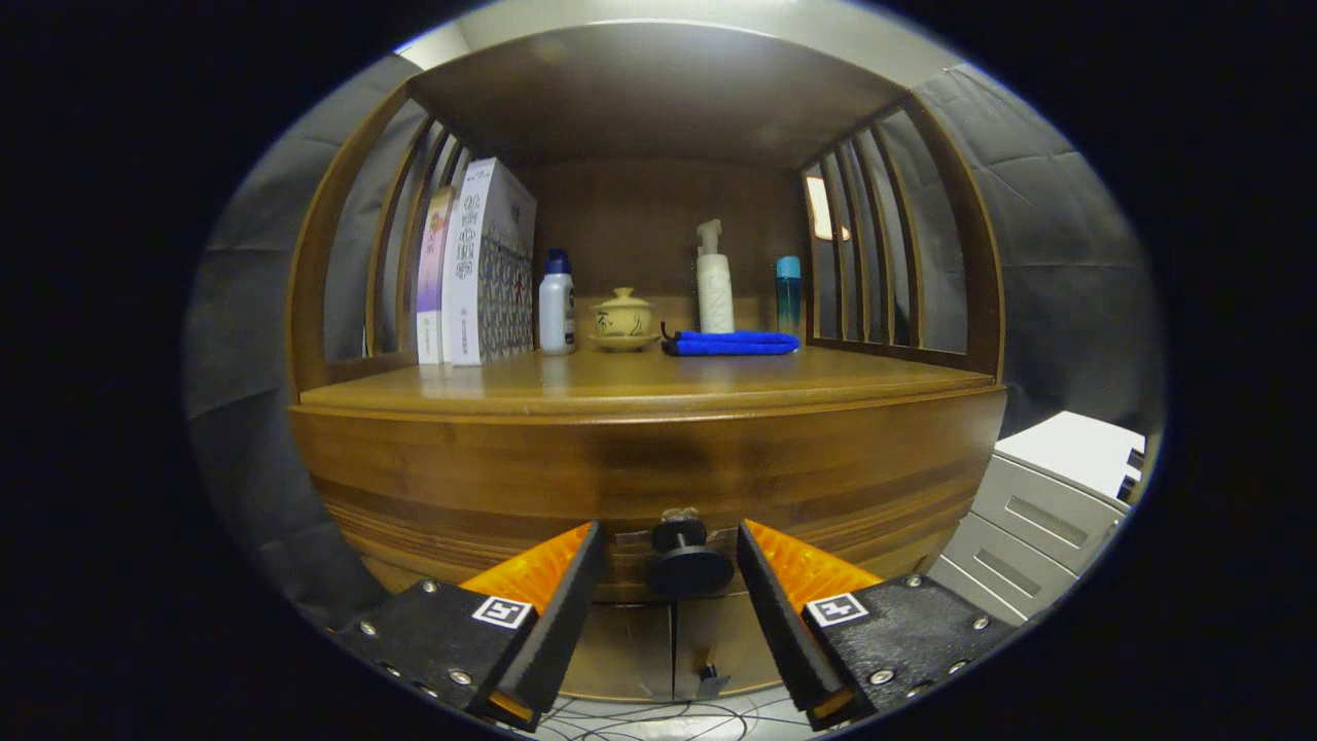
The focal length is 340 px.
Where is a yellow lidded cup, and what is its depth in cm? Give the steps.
Location: (623, 317)
Edge pixels: (593, 319), (653, 319)
Size in the image = 653 − 593 = 60 px
Actual size ≈ 6.8 cm
Distance = focal length × actual size ÷ size in the image = 340 × 6.8 ÷ 60 = 38.5 cm
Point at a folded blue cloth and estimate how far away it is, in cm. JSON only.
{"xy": [733, 344], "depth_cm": 33.0}
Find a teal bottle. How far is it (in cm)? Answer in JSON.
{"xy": [788, 294], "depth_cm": 39.9}
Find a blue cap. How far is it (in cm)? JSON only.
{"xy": [558, 259], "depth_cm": 33.9}
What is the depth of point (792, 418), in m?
0.156
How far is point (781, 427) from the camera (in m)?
0.156
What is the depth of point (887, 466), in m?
0.168
